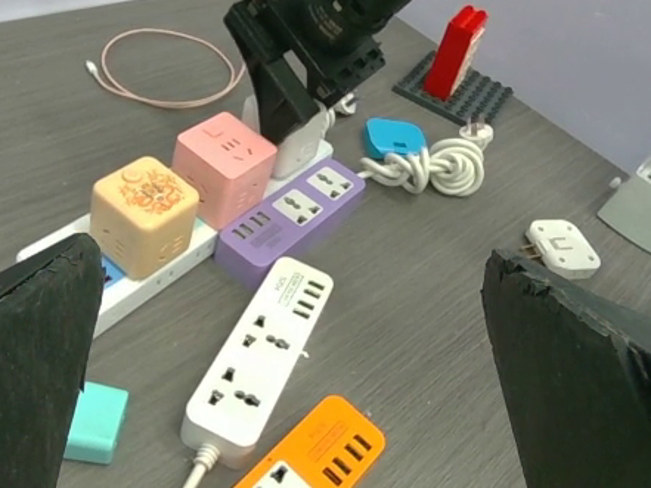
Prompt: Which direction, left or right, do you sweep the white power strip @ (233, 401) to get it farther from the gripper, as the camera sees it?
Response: left

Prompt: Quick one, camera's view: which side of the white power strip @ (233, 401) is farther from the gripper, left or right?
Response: left

